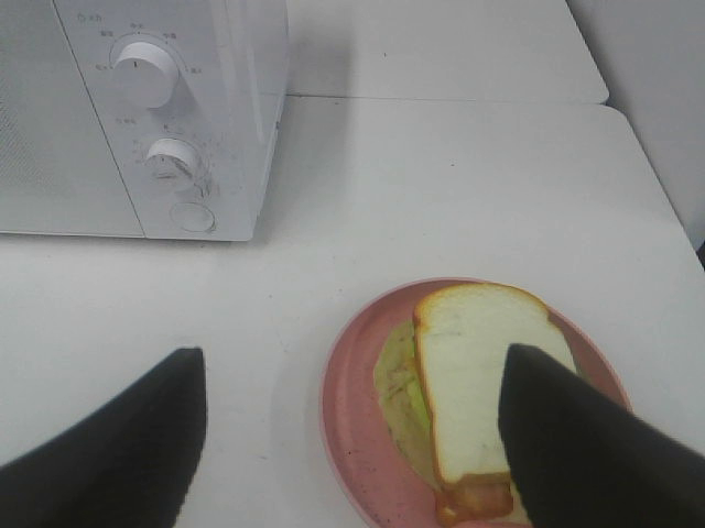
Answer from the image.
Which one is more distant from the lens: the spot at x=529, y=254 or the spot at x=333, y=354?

The spot at x=529, y=254.

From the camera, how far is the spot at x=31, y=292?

About 46.2 cm.

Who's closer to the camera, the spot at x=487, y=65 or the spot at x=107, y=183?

The spot at x=107, y=183.

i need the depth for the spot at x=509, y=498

About 32.8 cm.

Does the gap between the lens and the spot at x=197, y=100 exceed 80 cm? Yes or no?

No.

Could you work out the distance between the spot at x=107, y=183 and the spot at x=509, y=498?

About 36.3 cm.

